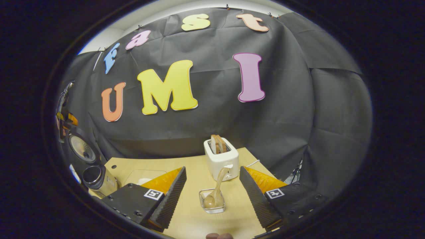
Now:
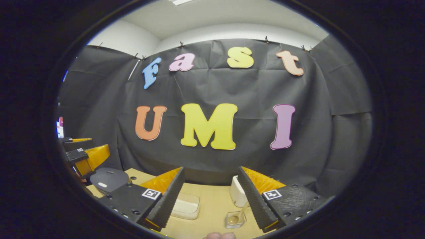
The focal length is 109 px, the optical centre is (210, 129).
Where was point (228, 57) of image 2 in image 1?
[183, 23]
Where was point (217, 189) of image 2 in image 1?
[194, 160]
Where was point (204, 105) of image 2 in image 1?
[158, 68]
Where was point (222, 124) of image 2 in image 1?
[178, 82]
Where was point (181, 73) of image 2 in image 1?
[136, 48]
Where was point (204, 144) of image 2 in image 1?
[164, 108]
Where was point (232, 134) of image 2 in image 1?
[192, 90]
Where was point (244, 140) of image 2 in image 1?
[206, 95]
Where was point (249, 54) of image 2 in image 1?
[206, 18]
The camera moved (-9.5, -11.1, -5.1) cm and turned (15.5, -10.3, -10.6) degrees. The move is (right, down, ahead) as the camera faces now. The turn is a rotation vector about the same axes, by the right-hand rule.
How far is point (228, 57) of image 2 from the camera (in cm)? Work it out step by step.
In image 1: (183, 23)
Lens distortion: too large to triangulate
Depth ≈ 66.2 cm
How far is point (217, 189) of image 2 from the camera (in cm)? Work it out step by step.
In image 1: (194, 160)
Lens distortion: too large to triangulate
Depth ≈ 67.6 cm
